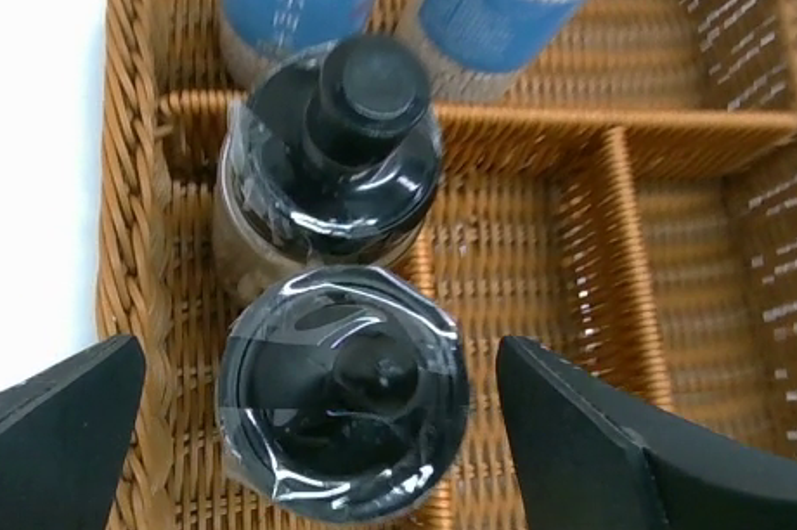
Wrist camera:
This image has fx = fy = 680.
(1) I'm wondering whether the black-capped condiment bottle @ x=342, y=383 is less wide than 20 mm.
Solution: no
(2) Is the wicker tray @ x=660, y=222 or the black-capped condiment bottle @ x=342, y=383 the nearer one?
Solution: the black-capped condiment bottle
